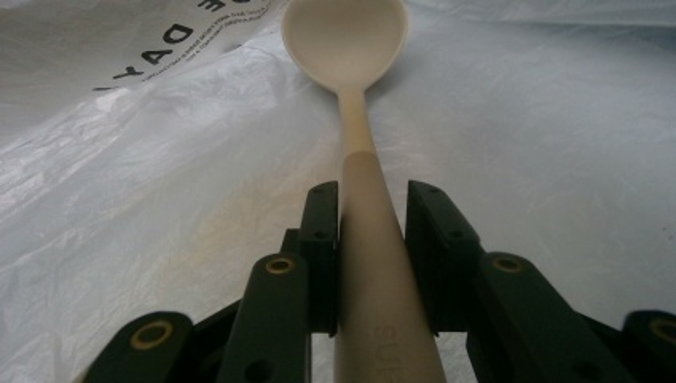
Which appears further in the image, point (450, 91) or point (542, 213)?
point (450, 91)

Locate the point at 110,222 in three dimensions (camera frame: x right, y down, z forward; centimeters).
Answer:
(-11.7, 1.6, 17.7)

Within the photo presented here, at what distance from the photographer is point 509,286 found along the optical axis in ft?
0.210

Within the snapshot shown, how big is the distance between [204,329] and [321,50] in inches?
8.39

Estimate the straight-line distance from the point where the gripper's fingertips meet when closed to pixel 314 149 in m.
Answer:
0.103

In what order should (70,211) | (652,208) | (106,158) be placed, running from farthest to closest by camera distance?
(106,158), (70,211), (652,208)

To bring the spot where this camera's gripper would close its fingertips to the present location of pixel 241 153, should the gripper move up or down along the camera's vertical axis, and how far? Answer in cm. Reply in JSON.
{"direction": "up", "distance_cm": 3.0}

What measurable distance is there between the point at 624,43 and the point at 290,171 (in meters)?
0.271

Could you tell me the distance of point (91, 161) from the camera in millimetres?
214

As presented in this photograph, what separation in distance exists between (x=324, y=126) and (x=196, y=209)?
0.303 ft

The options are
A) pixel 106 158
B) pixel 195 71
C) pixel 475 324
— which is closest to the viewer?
pixel 475 324

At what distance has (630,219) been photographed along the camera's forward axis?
0.152m

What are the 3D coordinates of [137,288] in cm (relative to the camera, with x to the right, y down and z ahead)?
(-8.7, 4.2, 14.9)

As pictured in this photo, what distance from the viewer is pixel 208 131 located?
228mm

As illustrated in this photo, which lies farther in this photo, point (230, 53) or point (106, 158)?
point (230, 53)

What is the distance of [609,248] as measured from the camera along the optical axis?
14.3 cm

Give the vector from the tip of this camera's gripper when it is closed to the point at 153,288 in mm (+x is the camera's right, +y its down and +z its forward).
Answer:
(-89, 34, 35)

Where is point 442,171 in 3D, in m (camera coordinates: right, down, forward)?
(0.055, -0.011, 0.183)

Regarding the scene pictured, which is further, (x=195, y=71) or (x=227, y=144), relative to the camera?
(x=195, y=71)

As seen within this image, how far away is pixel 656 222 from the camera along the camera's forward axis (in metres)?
0.150

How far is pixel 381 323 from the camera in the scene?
6.9 cm

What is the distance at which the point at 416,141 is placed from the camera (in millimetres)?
203

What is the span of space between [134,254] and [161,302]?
3.3 centimetres

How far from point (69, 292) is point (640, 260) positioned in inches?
9.43

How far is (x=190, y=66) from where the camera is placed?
0.948 ft

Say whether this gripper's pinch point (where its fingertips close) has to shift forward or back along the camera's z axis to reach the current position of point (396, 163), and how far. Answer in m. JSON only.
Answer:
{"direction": "forward", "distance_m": 0.079}

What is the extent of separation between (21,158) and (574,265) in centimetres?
31.6
